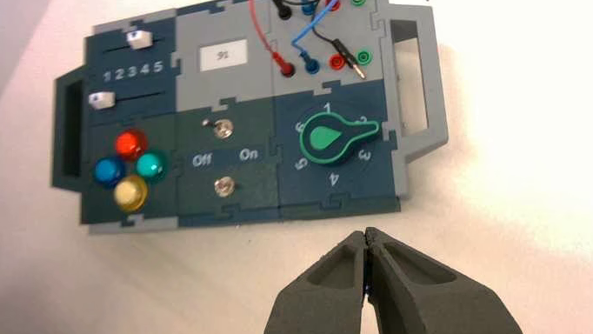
> Does a rightward nudge carry the yellow button at <132, 190> away from the centre or toward the centre of the image?
Toward the centre
> Which of the green knob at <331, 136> or the yellow button at <132, 190> would a right-to-left scan of the image pass over first?
The green knob
